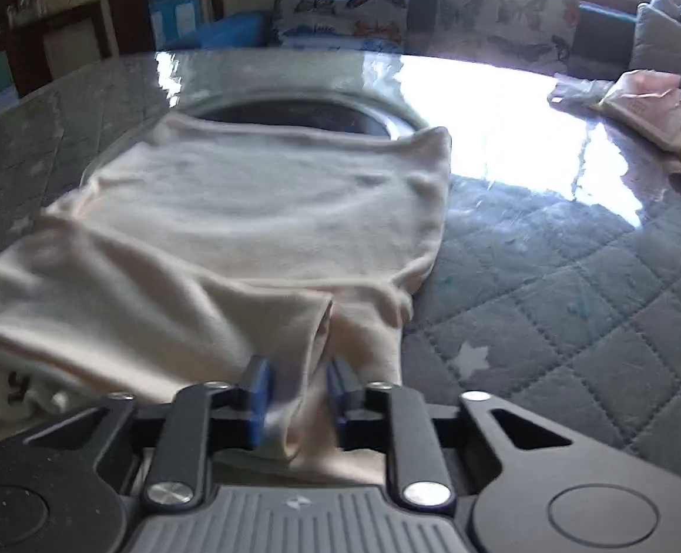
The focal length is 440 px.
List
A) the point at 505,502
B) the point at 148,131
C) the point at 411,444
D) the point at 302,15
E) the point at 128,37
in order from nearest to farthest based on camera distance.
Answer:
the point at 505,502 → the point at 411,444 → the point at 148,131 → the point at 302,15 → the point at 128,37

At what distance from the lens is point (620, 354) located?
0.191m

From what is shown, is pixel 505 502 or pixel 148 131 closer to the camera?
pixel 505 502

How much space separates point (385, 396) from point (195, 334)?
4.45 inches

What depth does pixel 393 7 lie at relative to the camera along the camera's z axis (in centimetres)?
161.1

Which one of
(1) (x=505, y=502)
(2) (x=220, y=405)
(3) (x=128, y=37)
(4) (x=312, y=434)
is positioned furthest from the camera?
(3) (x=128, y=37)

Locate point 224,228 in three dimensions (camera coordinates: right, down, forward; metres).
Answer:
(-0.074, -0.031, 0.271)

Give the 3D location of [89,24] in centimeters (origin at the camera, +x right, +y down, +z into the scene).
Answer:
(-163.2, -167.5, 217.2)

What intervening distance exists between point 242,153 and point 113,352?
0.231 m

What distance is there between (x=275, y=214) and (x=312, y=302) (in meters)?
0.118

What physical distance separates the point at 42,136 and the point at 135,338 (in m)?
0.443

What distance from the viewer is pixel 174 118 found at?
0.405 metres

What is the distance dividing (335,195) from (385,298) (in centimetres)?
12.7

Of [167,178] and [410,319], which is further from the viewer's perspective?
[167,178]

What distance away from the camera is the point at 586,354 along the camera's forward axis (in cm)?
19.3

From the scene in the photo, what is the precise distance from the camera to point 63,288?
8.07 inches

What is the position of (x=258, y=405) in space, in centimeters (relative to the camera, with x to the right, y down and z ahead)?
(-2.0, 3.2, 10.3)

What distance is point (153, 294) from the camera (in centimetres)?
20.3

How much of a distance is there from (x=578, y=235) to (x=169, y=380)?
0.861ft

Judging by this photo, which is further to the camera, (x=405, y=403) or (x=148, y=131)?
(x=148, y=131)

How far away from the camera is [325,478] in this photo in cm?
13.3

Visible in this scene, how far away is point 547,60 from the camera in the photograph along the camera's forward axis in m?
1.489

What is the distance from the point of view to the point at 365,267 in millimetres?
237
